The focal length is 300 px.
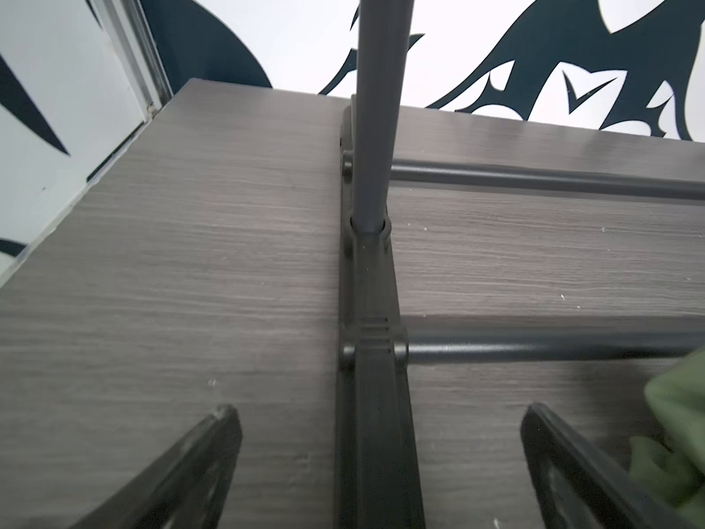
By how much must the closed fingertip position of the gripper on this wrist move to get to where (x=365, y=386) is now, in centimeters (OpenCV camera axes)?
(-0.1, 0.2, 3.5)

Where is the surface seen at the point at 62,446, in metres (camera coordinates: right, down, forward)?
(-0.130, 0.077, 0.148)

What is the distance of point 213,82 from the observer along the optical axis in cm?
39.1

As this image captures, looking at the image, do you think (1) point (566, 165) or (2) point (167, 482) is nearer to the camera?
(2) point (167, 482)

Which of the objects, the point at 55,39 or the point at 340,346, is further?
the point at 55,39

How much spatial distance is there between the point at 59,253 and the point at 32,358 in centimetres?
7.4

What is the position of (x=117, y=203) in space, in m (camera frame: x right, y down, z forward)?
(-0.183, -0.046, 0.247)

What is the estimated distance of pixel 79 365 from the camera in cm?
17.0

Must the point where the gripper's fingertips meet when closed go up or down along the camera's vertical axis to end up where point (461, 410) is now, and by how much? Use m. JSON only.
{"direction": "down", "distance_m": 0.029}

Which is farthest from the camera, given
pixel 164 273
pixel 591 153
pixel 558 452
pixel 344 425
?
pixel 591 153

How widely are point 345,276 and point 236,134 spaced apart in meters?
0.231

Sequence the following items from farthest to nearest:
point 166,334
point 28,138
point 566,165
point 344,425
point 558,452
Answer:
point 566,165 > point 28,138 > point 166,334 > point 344,425 > point 558,452

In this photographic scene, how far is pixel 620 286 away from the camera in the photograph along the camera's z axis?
0.229 metres

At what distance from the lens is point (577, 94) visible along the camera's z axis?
390mm

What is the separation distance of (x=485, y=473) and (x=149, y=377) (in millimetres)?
180

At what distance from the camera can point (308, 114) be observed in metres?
0.364

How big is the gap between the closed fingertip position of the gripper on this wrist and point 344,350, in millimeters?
48

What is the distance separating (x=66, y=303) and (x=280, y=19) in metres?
0.345

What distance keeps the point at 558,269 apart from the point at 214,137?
34.9 cm

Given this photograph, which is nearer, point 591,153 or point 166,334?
point 166,334

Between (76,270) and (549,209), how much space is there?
39.0 centimetres

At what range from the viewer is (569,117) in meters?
0.412

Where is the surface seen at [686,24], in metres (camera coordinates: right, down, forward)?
(0.424, -0.285, 0.330)

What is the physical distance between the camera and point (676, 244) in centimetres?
26.7

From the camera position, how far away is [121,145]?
1.207 feet

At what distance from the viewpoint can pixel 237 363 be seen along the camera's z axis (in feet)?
0.568

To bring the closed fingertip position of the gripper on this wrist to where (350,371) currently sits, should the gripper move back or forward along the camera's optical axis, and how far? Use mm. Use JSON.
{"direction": "forward", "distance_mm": 45}
